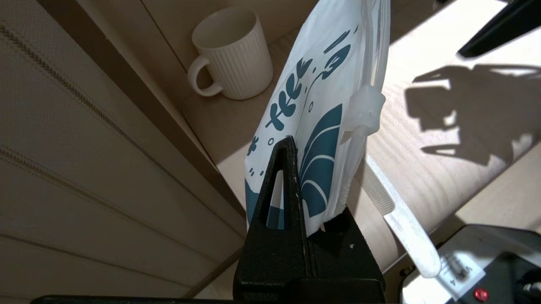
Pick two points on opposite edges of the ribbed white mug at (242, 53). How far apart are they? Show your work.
True size ≈ 9.5 cm
Endpoints: (199, 53), (269, 53)
Size in pixels = 269 − 199 = 70 px
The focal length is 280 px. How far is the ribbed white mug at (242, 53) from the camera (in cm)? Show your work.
Depth = focal length × true size ÷ size in pixels = 280 × 9.5 ÷ 70 = 38.0 cm
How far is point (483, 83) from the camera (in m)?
0.323
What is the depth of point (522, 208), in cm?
94.2
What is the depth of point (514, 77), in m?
0.318
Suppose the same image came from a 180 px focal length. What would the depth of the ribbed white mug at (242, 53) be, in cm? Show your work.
Depth = focal length × true size ÷ size in pixels = 180 × 9.5 ÷ 70 = 24.4 cm
